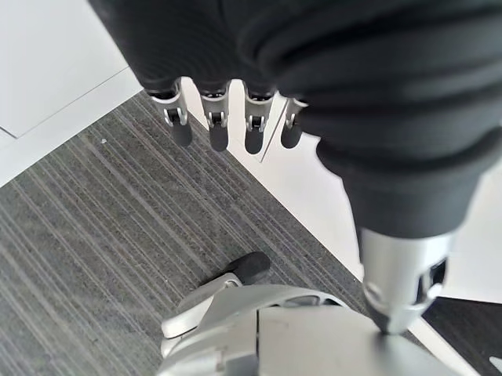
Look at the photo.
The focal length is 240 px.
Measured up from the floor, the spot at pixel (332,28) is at 0.601 m.
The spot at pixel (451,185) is 0.588 m above the floor.
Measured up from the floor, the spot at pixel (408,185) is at 0.586 m.
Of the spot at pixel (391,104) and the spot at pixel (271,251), the spot at pixel (391,104) is higher.
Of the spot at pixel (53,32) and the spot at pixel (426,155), the spot at pixel (426,155) is higher.
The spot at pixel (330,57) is 0.596 m above the floor.
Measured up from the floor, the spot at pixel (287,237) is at 0.000 m.
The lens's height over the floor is 0.636 m.
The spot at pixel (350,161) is 0.581 m above the floor.
